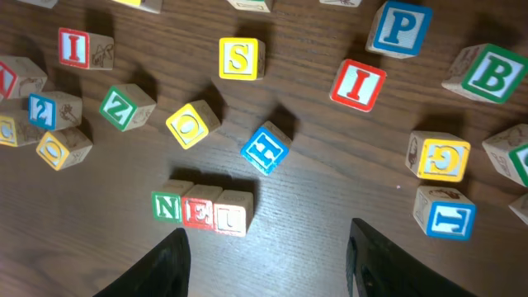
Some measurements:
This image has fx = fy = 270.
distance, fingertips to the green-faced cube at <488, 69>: 186mm.
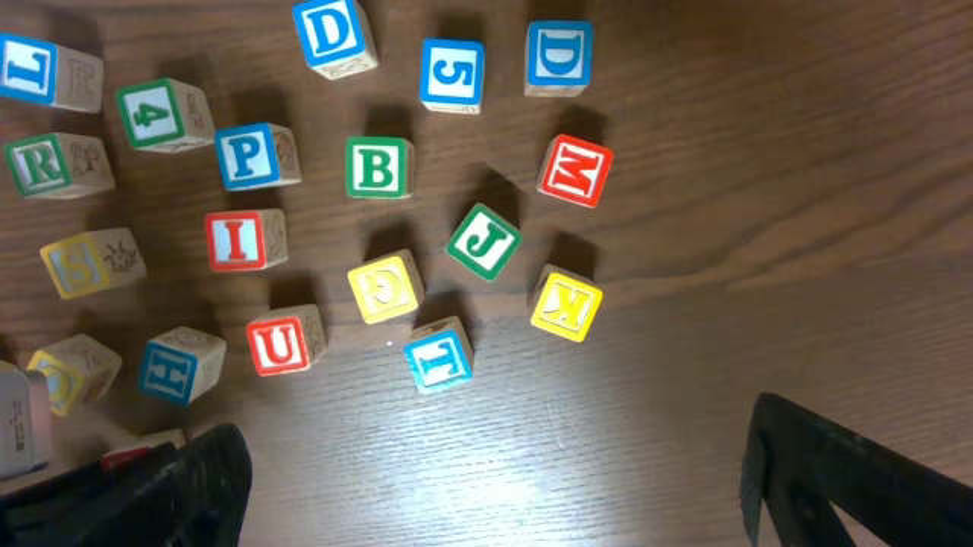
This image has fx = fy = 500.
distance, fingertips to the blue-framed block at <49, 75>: 296mm.
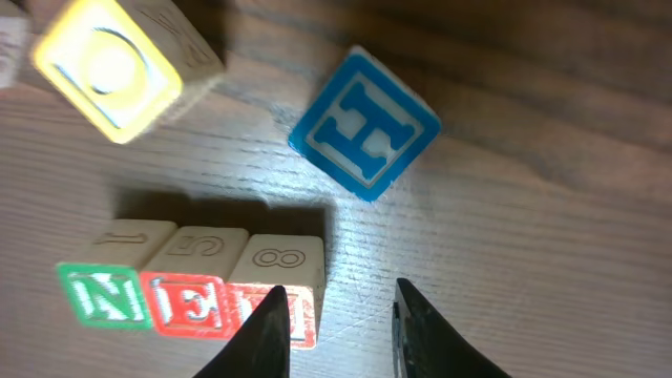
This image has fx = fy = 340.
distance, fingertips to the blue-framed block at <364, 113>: 55mm.
